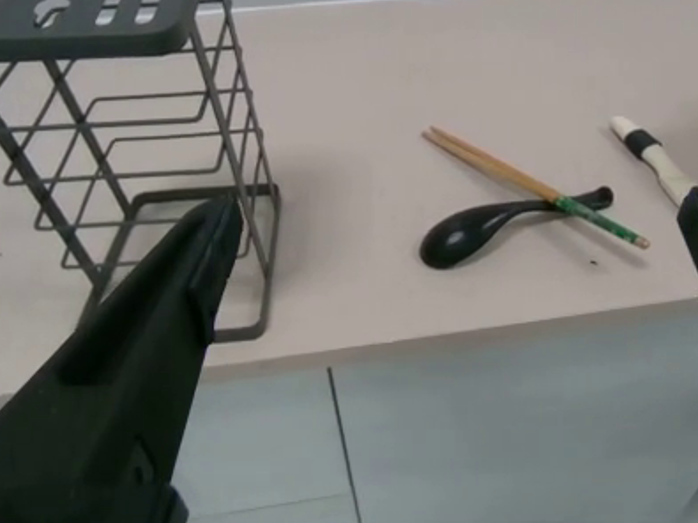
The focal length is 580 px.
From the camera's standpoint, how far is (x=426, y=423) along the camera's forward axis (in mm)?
459

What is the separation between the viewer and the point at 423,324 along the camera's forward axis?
0.373 m

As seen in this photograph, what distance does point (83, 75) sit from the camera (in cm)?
68.4

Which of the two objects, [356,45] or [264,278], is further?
[356,45]

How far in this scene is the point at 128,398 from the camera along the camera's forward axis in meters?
0.083

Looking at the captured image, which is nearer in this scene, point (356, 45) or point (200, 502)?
point (200, 502)

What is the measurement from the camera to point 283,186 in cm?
49.7

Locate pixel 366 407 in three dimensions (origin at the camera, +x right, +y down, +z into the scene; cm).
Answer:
(1.3, 10.8, 43.5)

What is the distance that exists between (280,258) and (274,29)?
0.437 meters

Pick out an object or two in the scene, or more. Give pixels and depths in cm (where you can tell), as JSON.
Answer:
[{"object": "dark wire dish rack", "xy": [99, 80]}, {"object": "black spoon", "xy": [499, 225], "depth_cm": 40.6}, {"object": "white knife", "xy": [651, 158], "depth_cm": 46.6}]

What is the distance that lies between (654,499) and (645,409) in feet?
0.753

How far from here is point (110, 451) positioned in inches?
3.07

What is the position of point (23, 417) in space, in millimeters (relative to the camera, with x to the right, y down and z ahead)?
(-41, 20, 80)

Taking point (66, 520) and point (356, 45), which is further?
point (356, 45)

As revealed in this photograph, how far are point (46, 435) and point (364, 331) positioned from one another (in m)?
0.301

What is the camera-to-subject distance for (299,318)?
0.387 m

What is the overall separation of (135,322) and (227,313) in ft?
0.985

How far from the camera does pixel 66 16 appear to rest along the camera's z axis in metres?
0.263
